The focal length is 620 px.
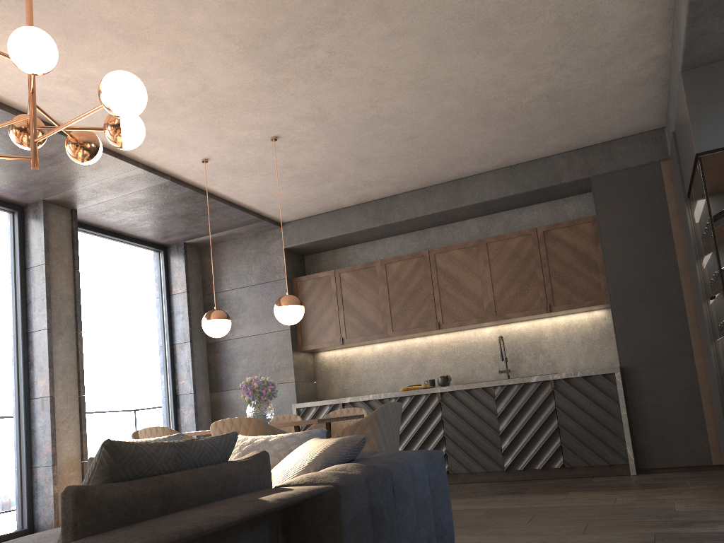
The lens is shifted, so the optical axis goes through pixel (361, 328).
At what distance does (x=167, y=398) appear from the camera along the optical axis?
7.24m

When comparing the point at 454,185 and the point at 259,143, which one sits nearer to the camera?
the point at 259,143

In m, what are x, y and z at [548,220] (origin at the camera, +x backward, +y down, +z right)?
(-6.50, -1.13, 1.94)

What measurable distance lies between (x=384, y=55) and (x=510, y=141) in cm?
196

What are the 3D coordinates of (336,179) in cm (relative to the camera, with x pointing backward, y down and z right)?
(-611, -146, -25)

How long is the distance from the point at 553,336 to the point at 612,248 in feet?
3.60

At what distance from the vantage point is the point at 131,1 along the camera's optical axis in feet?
10.9

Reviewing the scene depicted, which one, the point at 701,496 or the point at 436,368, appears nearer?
the point at 701,496

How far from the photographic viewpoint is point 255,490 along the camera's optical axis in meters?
1.94

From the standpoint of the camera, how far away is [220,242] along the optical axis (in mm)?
7606

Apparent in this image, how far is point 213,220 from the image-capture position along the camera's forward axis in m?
6.80

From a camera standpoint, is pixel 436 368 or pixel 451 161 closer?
pixel 451 161

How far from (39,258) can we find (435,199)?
3.86 metres

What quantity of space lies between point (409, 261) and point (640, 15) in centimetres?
332

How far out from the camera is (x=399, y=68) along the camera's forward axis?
4226 millimetres

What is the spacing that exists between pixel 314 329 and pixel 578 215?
310 cm

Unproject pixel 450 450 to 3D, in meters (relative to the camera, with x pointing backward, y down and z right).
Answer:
(-6.16, 1.20, 0.88)

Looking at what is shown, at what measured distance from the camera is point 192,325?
742cm

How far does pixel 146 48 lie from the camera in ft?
12.2

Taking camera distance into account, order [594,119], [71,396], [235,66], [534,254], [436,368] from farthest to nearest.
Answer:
[436,368]
[534,254]
[71,396]
[594,119]
[235,66]

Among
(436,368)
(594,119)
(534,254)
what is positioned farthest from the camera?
(436,368)

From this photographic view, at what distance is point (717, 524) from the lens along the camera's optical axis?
3.34 metres

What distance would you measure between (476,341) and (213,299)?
321 cm
